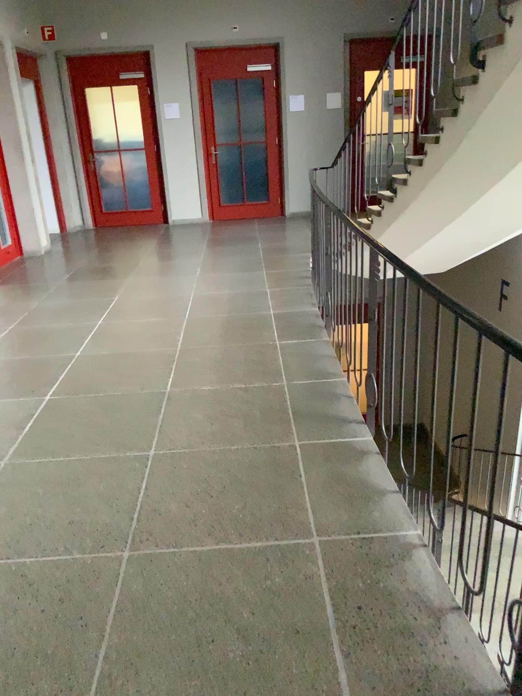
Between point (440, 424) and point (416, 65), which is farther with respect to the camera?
point (416, 65)

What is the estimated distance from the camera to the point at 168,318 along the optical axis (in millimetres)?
4582

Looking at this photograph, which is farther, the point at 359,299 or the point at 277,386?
the point at 277,386

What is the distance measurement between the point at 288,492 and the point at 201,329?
2122mm

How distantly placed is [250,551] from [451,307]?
43.5 inches

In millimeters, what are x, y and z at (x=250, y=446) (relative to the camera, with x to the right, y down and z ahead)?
(-46, 504, 2746)

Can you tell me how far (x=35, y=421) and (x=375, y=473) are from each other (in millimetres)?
1794

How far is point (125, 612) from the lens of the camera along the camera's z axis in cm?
183

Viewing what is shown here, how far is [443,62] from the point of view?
341 cm

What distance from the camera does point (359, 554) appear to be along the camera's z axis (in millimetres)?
2018

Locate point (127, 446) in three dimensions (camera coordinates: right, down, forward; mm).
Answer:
(-639, 511, 2783)

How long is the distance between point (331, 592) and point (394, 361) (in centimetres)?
95

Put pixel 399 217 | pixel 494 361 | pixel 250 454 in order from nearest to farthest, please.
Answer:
pixel 494 361 → pixel 250 454 → pixel 399 217

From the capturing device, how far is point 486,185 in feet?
12.5

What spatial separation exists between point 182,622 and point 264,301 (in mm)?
3314

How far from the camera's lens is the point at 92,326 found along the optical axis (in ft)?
14.7

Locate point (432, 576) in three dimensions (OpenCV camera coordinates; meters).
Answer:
(0.57, 0.78, 1.91)

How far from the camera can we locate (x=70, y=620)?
1.81 m

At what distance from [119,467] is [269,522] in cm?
79

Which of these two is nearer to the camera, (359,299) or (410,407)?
(410,407)

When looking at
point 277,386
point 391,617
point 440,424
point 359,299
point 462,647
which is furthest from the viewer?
point 277,386

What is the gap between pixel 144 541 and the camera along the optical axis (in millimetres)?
2139

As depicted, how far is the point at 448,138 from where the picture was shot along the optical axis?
355 cm
